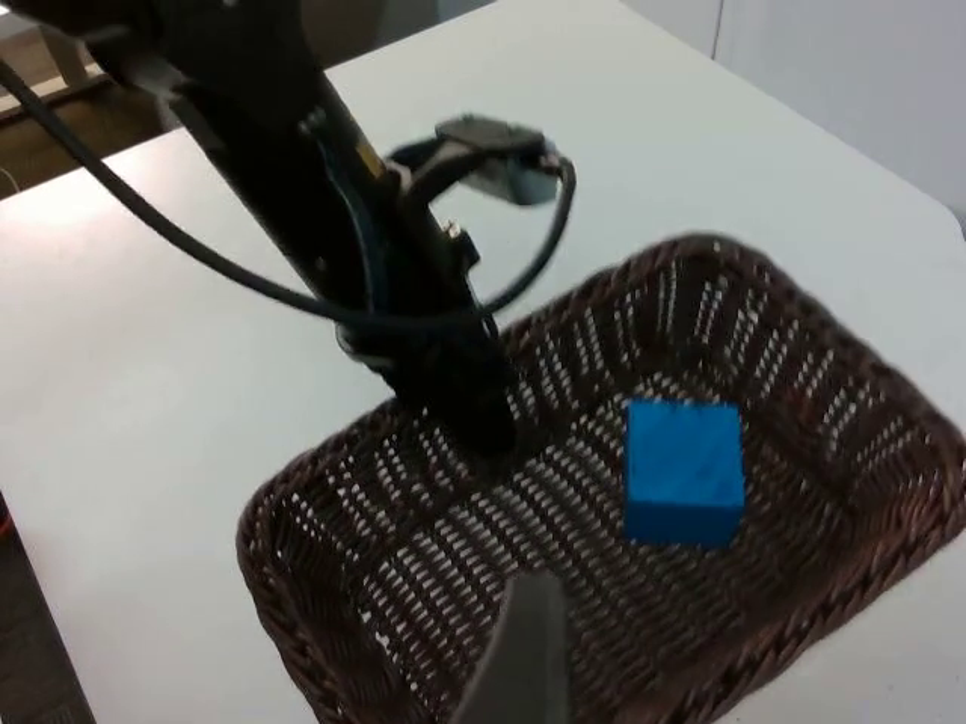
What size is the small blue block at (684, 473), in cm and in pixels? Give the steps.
Actual span ≈ 7.8 cm
Edges: (684, 404), (684, 543)
Span in pixels = 543 − 404 = 139 px
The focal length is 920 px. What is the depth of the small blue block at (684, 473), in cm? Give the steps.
Depth = focal length × actual span ÷ span in pixels = 920 × 7.8 ÷ 139 = 51.6 cm
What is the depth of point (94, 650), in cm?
51.5
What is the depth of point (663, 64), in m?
0.87
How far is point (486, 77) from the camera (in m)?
0.87
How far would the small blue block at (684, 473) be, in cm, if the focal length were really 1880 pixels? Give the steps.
Depth = focal length × actual span ÷ span in pixels = 1880 × 7.8 ÷ 139 = 105.5 cm
